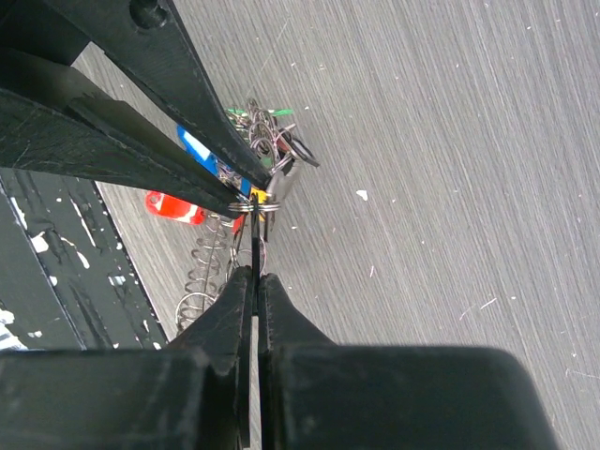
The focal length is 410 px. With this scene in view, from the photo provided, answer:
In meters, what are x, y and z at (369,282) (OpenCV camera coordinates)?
(0.058, 0.049, 0.348)

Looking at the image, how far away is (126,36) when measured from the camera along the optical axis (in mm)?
83

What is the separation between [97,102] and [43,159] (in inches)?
0.83

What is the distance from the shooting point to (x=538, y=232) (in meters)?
0.378

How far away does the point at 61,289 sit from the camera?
0.293 metres

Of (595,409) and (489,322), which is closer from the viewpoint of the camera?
(489,322)

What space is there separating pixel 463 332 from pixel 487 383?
0.370 meters

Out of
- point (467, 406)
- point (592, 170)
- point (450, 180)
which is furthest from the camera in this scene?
point (592, 170)

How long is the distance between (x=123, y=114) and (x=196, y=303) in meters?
0.232

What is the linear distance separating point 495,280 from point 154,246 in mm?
295

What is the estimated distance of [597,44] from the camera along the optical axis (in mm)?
373

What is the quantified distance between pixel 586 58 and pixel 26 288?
19.63 inches

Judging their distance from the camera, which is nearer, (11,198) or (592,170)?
(11,198)

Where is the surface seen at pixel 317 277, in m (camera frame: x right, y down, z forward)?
(0.014, 0.044, 0.338)

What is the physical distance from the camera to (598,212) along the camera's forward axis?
1.277 feet

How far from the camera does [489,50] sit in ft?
1.154

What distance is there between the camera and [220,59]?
1.001ft

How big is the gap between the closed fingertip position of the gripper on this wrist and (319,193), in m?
0.191

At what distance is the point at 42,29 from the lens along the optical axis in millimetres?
98

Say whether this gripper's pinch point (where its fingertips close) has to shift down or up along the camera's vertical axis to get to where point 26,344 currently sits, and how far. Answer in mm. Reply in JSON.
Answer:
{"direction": "down", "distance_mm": 72}

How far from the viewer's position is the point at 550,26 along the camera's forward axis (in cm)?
36.2

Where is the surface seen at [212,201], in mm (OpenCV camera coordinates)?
(-29, -8, 134)

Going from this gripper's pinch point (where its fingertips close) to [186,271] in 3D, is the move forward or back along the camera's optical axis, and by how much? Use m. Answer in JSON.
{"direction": "forward", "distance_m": 0.166}

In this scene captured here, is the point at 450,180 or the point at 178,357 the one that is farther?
the point at 450,180

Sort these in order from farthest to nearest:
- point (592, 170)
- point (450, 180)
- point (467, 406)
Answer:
point (592, 170), point (450, 180), point (467, 406)

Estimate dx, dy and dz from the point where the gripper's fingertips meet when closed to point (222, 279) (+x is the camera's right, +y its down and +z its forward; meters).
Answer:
(-0.046, 0.024, 0.173)

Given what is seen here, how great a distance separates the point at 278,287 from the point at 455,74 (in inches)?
11.78
